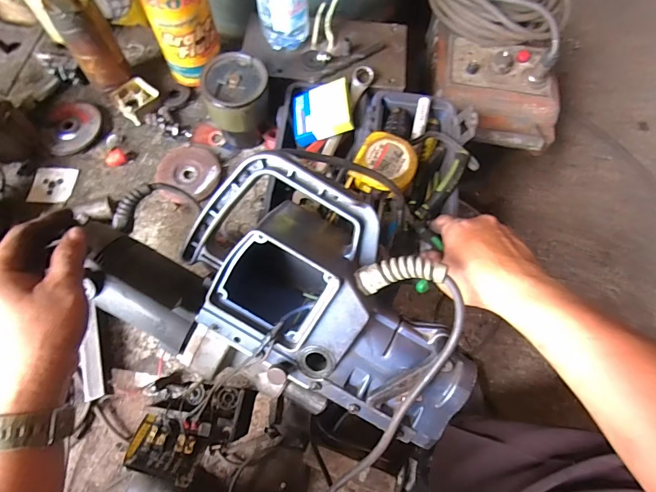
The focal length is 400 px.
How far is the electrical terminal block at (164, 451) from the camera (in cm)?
46.6
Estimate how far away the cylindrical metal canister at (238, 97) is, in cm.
53.2
